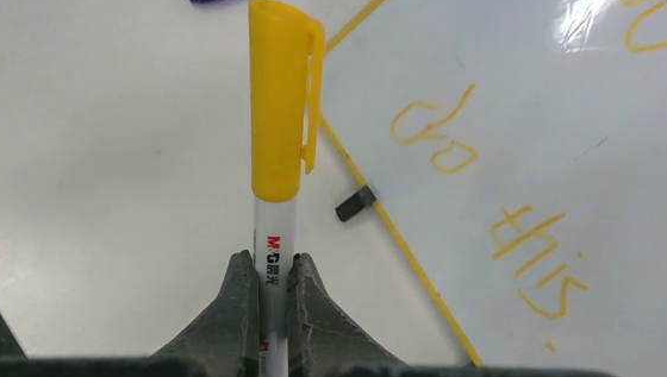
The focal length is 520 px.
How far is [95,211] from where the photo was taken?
1.113 feet

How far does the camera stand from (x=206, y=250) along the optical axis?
0.358m

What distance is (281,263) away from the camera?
4.78 inches

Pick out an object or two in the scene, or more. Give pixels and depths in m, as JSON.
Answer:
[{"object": "bright yellow clip cap", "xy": [280, 108], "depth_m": 0.099}]

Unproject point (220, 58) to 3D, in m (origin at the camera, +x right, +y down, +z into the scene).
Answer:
(-0.089, -0.102, 0.400)

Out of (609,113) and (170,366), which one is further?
(609,113)

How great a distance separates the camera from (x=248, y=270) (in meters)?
0.124

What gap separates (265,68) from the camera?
0.094m

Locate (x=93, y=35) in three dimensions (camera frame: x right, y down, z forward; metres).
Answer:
(-0.179, -0.115, 0.370)

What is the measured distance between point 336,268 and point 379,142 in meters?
0.098

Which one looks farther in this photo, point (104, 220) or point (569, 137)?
point (104, 220)

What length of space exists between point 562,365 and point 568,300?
0.152 feet

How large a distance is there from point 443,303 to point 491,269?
0.044 meters

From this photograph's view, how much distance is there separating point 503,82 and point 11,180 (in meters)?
0.325

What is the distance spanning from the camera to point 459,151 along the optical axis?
13.76 inches

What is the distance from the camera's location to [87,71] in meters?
0.362

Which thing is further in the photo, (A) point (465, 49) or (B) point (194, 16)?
(B) point (194, 16)

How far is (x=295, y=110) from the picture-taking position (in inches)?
3.92
